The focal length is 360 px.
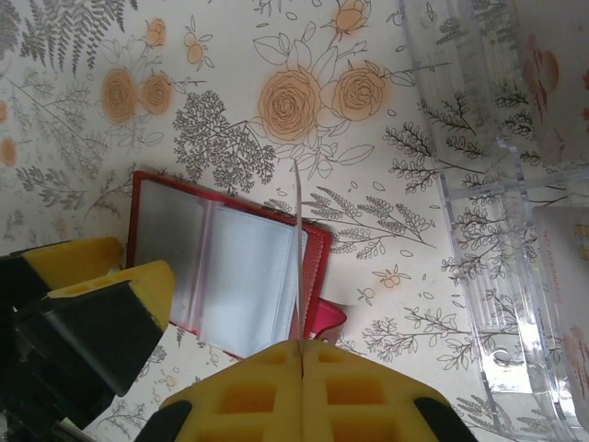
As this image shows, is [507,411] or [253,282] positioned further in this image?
[253,282]

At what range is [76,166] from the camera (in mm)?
303

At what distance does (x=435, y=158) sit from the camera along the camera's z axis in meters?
0.170

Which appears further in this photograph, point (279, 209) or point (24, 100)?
point (24, 100)

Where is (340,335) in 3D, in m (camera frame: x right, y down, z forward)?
(0.025, 0.066, 0.207)

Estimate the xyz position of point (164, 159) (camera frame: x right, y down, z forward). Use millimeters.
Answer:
(-94, -43, 254)

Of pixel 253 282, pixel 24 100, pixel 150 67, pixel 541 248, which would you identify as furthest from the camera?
pixel 24 100

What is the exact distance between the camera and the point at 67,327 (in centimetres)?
15.8

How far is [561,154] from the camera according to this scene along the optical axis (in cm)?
11.9

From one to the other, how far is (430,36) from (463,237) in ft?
0.310

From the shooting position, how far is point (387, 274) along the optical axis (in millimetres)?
189

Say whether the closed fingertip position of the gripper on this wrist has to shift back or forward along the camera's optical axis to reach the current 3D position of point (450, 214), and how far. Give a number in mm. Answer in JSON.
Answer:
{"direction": "forward", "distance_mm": 77}

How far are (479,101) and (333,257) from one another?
0.344 ft

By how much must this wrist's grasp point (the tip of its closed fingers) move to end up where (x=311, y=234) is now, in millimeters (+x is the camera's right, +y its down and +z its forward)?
(7, -28, 108)

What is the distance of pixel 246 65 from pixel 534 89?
5.88 inches

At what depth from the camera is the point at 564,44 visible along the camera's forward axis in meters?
0.102

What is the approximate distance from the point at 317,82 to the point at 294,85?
0.046ft

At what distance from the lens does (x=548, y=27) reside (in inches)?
4.27

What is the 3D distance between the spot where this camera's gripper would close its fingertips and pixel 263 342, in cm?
13.9

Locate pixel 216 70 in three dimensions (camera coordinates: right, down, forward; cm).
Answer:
(-5.0, -9.4, 22.3)

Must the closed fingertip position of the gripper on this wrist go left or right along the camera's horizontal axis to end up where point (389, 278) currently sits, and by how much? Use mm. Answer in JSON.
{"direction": "right", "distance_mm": 47}

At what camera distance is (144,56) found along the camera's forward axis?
0.819 ft

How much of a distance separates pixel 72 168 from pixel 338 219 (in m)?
0.246

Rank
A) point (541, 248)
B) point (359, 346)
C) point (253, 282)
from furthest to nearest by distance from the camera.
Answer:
point (253, 282) → point (359, 346) → point (541, 248)

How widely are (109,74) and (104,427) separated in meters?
0.316

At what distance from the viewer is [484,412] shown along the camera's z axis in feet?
0.573
